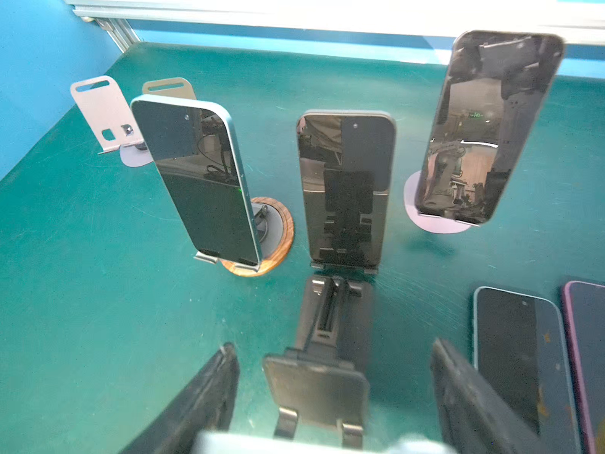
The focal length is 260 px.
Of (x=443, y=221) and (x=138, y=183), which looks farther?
(x=138, y=183)

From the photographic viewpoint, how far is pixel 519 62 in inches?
6.23

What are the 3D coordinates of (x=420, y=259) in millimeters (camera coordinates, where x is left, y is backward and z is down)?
(-129, -268, 32)

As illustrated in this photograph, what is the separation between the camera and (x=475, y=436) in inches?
2.57

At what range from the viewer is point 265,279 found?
292mm

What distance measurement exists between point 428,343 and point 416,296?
4.1 cm

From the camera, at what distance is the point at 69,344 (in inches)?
11.97

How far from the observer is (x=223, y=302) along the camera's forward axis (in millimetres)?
291

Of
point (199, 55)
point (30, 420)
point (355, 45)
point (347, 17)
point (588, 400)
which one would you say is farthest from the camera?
point (199, 55)

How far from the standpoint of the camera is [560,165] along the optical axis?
277mm

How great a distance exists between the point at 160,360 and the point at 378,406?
0.213m

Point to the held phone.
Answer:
[296, 449]

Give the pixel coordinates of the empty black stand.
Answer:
(317, 381)

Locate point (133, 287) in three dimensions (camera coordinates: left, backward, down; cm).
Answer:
(19.0, -31.8, 6.3)

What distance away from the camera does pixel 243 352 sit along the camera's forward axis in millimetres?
266

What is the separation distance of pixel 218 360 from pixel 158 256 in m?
0.278

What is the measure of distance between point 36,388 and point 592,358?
515 mm

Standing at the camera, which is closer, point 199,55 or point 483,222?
point 483,222

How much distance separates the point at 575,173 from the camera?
270 millimetres
